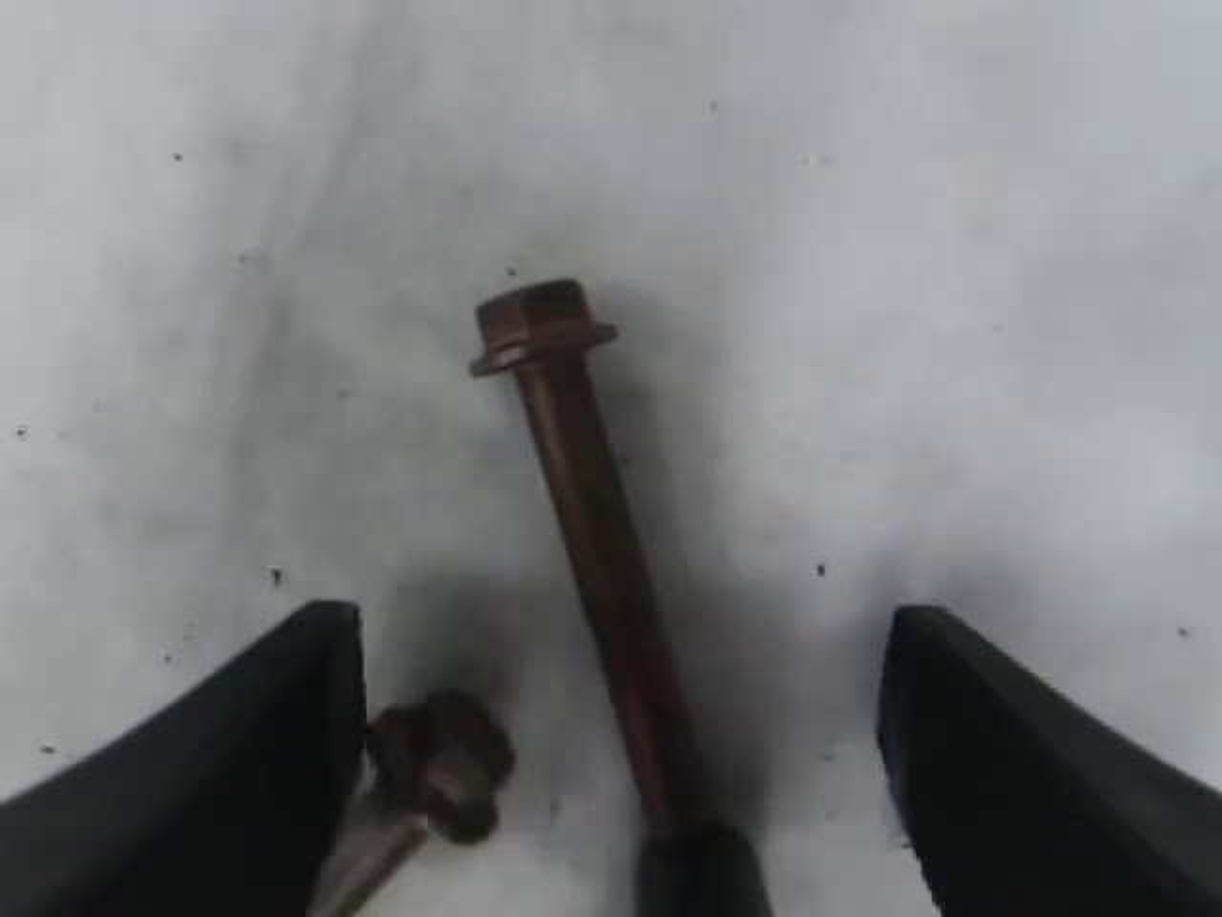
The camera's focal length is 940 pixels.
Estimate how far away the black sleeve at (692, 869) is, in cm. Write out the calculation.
Actual size: about 1.6 cm
Edge pixels: (636, 869), (760, 869)
Size in pixels = 760 - 636 = 124 px
Distance = focal length * actual size / size in pixels = 940 * 1.6 / 124 = 12.1 cm
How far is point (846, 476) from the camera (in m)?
0.136
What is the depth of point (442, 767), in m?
0.123
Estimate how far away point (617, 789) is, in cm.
13.5
